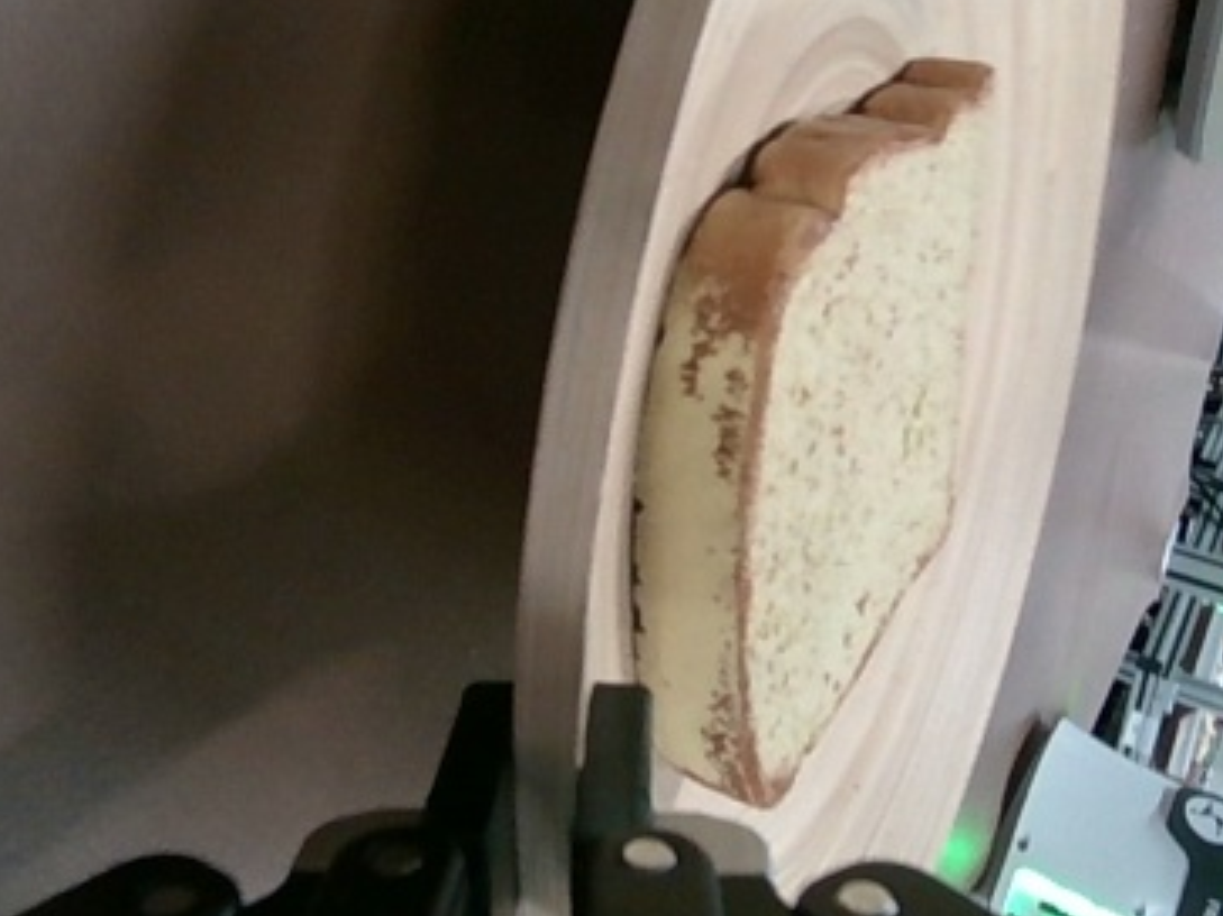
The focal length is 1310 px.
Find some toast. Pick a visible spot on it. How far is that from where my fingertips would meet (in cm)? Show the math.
Where the fingertips would meet: pixel (552, 811), depth ≈ 16.4 cm
Toast: pixel (843, 402), depth ≈ 21.7 cm
Forward = object depth - fingertip depth = 21.7 - 16.4 = 5.3 cm
Right of the fingertips ≈ 4.5 cm
Down from the fingertips ≈ -4.8 cm
Total distance = √(forward² + right² + down²) = √(5.3² + 4.5² + (-4.8)²) = 8.4 cm
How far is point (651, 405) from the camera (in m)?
0.183
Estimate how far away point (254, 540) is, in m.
0.168
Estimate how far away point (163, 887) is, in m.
0.110
